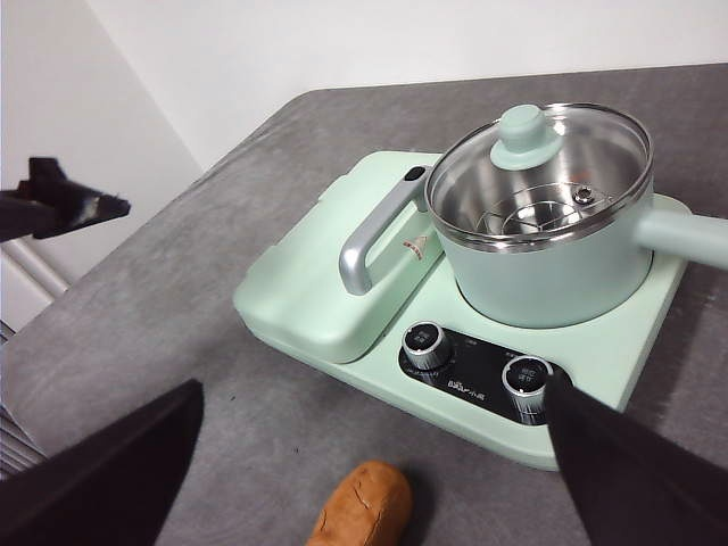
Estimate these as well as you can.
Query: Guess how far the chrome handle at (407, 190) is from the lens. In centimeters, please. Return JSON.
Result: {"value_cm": 44.6}
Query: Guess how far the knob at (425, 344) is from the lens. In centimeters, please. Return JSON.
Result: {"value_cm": 38.2}
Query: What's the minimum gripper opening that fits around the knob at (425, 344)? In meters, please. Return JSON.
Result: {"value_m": 0.033}
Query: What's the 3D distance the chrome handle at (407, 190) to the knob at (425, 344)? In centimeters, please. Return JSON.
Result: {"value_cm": 14.0}
